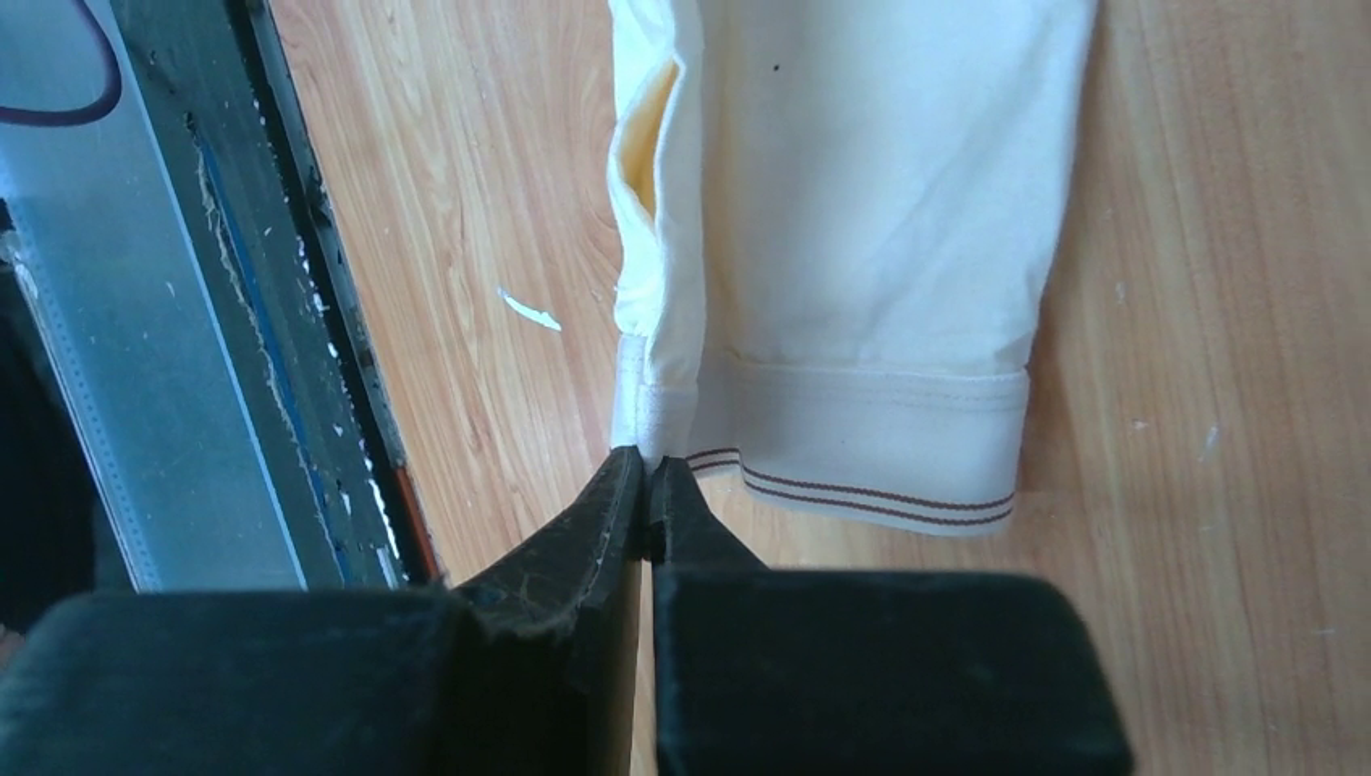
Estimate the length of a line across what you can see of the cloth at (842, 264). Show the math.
Real size: about 8.7 cm
Opposite edges: (625, 262), (1049, 267)
Size in pixels = sqrt((1049 - 625)^2 + (267 - 262)^2) = 424 px
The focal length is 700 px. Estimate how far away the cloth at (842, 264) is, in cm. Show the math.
Distance from the camera = focal length * real size / size in pixels = 700 * 8.7 / 424 = 14.4 cm
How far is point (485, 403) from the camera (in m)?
0.274
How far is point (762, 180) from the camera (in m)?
0.168
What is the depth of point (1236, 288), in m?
0.127
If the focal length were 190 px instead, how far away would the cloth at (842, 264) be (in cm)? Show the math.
Distance from the camera = focal length * real size / size in pixels = 190 * 8.7 / 424 = 3.9 cm
